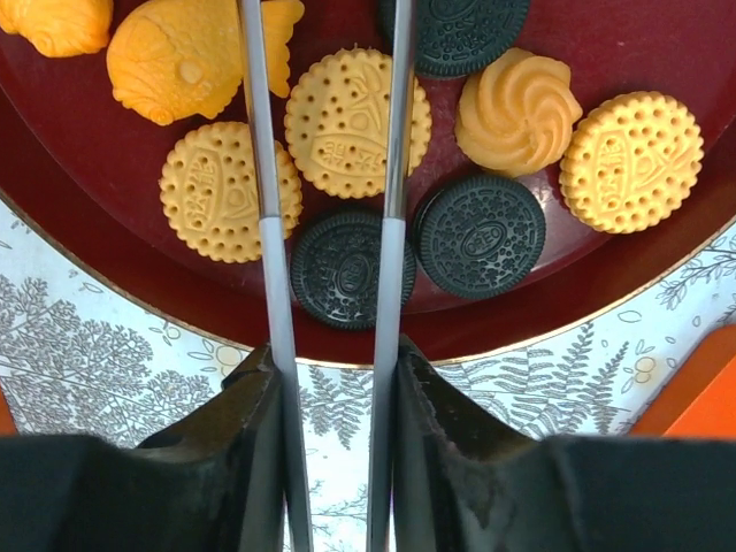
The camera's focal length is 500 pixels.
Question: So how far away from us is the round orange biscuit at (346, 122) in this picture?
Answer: About 6.3 inches

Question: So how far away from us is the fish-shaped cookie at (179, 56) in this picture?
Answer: About 5.7 inches

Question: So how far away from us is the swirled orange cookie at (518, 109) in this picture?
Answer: About 6.3 inches

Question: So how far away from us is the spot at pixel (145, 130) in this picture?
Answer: About 6.6 inches

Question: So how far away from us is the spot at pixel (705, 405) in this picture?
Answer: About 9.1 inches

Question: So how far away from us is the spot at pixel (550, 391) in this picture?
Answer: About 8.9 inches

